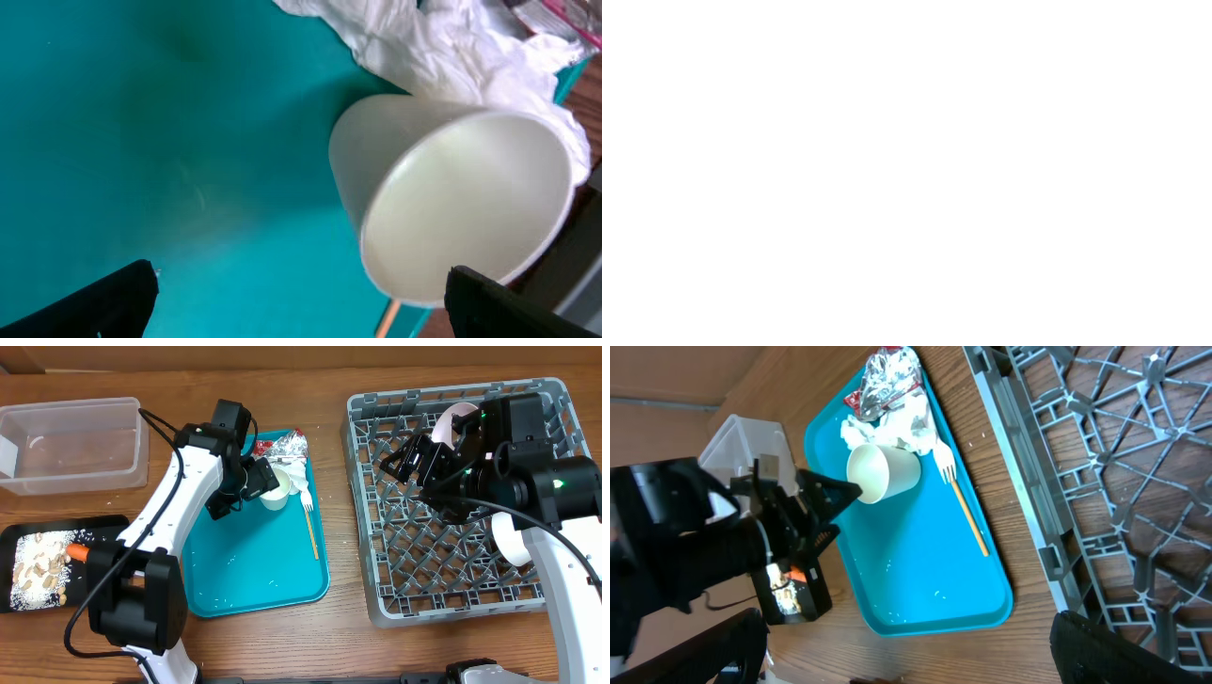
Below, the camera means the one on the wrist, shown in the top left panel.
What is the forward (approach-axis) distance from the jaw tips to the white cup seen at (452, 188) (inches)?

2.1 in.

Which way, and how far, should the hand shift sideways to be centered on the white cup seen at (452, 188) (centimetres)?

7.1 cm right.

